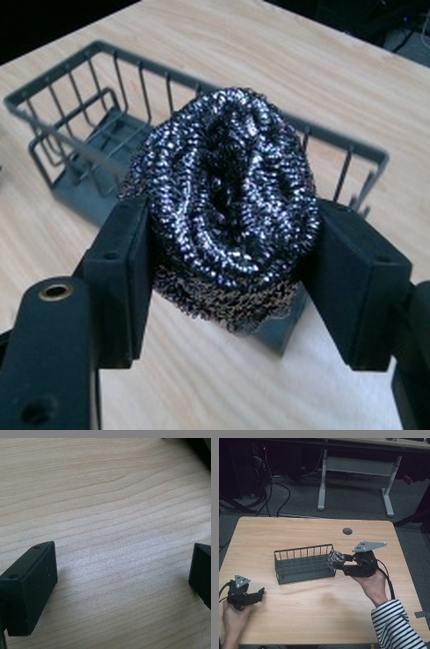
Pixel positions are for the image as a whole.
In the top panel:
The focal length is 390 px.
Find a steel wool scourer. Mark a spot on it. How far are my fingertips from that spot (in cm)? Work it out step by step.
Where the fingertips would meet: at (228, 244), depth: about 11.2 cm
Steel wool scourer: at (226, 210), depth: about 9.8 cm
Forward = object depth - fingertip depth = 9.8 - 11.2 = -1.4 cm
Right of the fingertips: about -0.2 cm
Down from the fingertips: about -1.0 cm
Distance = sqrt(forward^2 + right^2 + down^2) = sqrt((-1.4)^2 + (-0.2)^2 + (-1.0)^2) = 1.7 cm
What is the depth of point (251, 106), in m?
0.100
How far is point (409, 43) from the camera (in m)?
1.553
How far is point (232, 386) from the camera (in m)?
0.236
